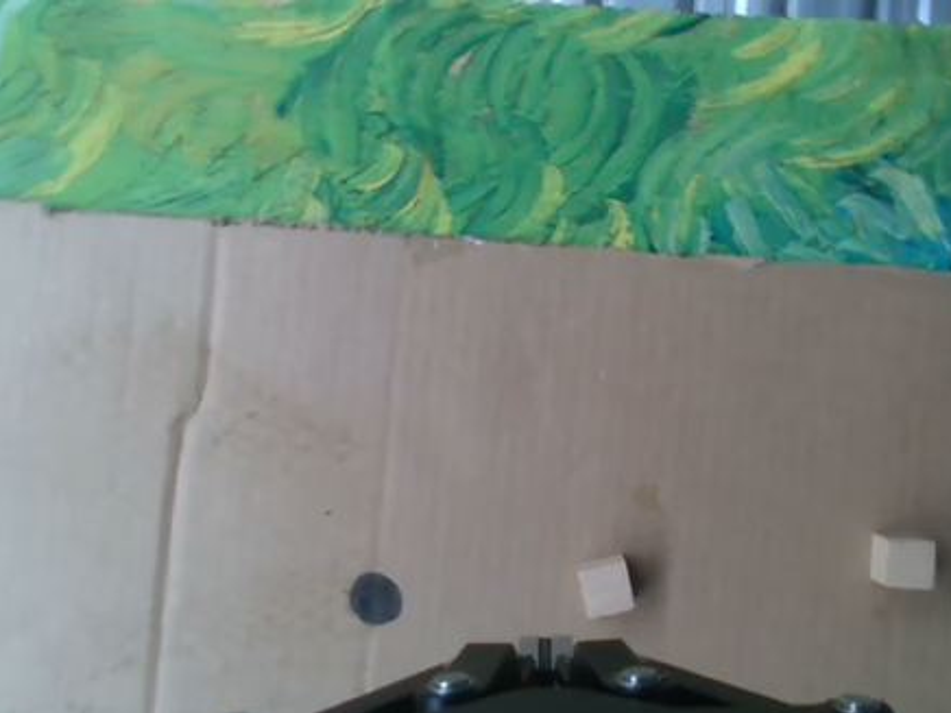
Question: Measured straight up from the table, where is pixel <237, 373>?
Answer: 0.0cm

